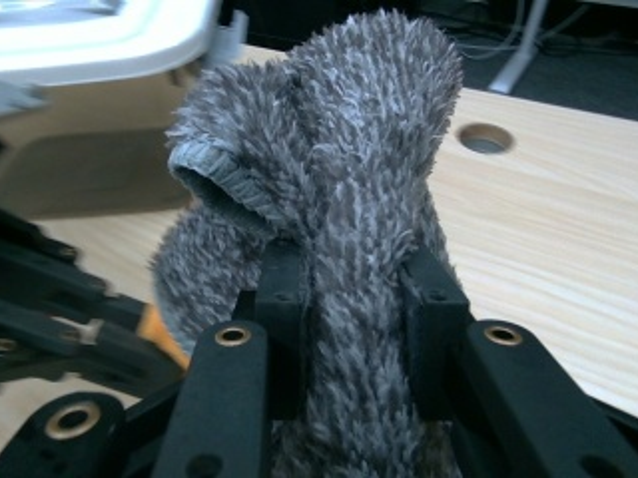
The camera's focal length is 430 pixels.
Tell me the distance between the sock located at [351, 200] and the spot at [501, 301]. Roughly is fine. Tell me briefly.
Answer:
23 cm or so.
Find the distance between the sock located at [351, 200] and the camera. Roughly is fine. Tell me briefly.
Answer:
Around 9 cm.
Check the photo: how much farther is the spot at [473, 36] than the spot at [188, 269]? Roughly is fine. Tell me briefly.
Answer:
The spot at [473, 36] sits 187 cm further back.
